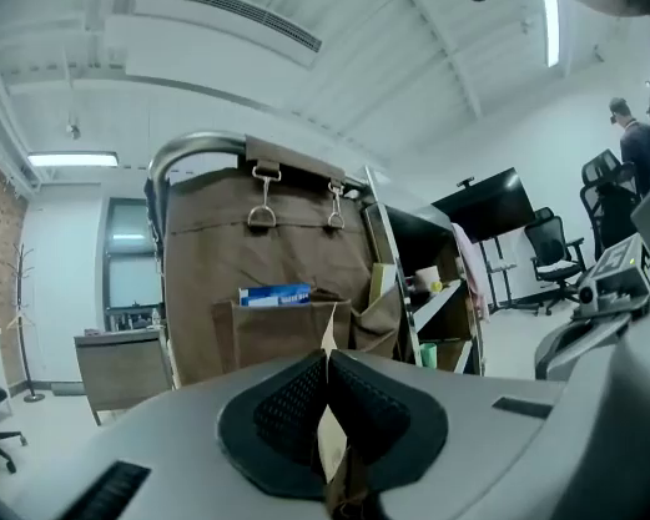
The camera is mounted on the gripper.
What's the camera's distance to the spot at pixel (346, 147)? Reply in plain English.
As far as I can tell, the spot at pixel (346, 147) is 267.6 centimeters from the camera.
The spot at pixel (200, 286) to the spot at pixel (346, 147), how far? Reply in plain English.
The spot at pixel (200, 286) and the spot at pixel (346, 147) are 312.0 centimeters apart.
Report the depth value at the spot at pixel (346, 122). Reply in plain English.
Looking through the camera, the spot at pixel (346, 122) is about 224.5 centimeters away.
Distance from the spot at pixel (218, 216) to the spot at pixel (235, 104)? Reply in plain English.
Measured point to point, the spot at pixel (235, 104) and the spot at pixel (218, 216) are 219.6 centimeters apart.
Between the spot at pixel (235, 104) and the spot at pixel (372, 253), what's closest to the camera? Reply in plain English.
Between the spot at pixel (372, 253) and the spot at pixel (235, 104), the nearer to the camera turns out to be the spot at pixel (372, 253).
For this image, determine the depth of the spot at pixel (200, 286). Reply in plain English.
The distance from the camera to the spot at pixel (200, 286) is 16.2 centimeters.
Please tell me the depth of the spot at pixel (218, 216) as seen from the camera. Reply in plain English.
The spot at pixel (218, 216) is at a depth of 17.6 centimeters.
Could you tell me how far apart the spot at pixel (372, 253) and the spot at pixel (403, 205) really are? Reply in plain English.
A straight line from the spot at pixel (372, 253) to the spot at pixel (403, 205) would be 17.0 centimeters long.
